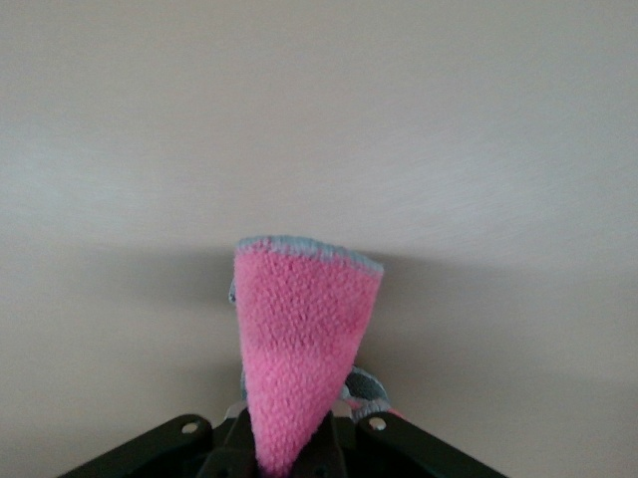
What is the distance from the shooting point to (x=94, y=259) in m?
0.219

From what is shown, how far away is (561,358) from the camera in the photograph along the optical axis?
185 mm

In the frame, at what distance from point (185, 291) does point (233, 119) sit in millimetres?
97

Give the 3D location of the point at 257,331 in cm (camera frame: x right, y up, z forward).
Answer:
(-1.7, -2.5, 10.5)

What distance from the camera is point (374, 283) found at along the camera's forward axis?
116 millimetres

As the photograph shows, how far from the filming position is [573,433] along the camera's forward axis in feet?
0.603

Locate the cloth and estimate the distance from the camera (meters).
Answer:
(299, 348), 0.102 meters

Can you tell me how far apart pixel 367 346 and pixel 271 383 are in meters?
0.104

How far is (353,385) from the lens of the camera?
7.34 inches

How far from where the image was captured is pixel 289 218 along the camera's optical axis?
20.3 centimetres

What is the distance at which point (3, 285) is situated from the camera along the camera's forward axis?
22.7 centimetres

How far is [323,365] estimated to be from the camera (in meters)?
0.103

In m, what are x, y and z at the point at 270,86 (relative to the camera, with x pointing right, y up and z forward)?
(-0.027, 0.082, 0.205)

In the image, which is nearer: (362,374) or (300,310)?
(300,310)

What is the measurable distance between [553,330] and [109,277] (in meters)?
0.236

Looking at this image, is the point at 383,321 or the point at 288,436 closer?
the point at 288,436

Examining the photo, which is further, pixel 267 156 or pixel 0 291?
pixel 0 291

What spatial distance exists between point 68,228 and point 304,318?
0.186m
